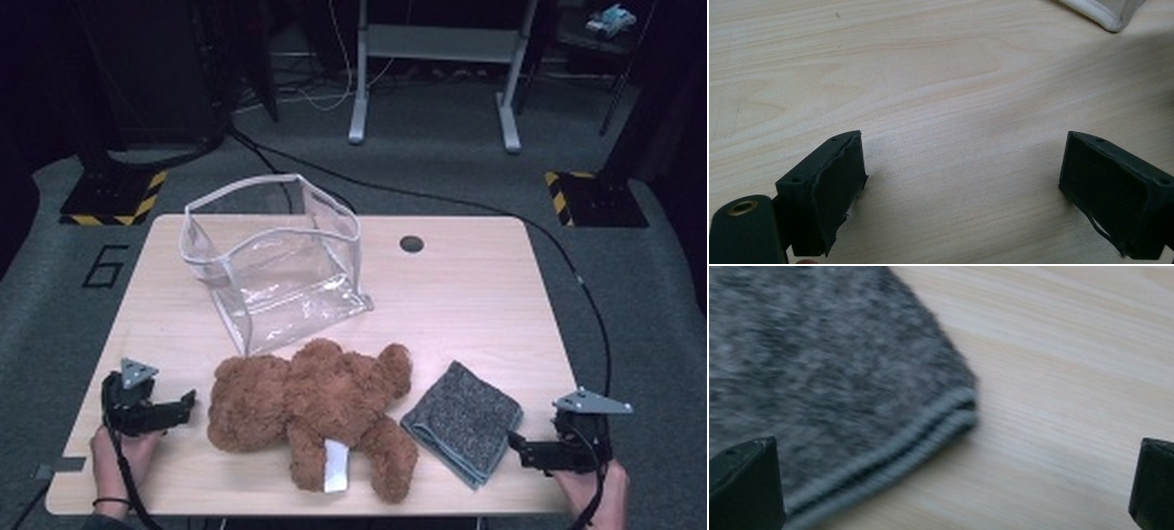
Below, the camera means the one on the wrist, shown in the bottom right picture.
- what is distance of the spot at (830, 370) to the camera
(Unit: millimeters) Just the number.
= 139
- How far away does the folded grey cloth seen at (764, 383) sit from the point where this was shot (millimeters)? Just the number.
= 129
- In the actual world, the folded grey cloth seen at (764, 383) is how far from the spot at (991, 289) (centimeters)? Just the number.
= 11.2
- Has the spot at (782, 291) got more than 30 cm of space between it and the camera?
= No
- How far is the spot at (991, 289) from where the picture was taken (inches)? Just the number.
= 7.0
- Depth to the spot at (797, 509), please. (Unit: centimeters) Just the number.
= 10.9
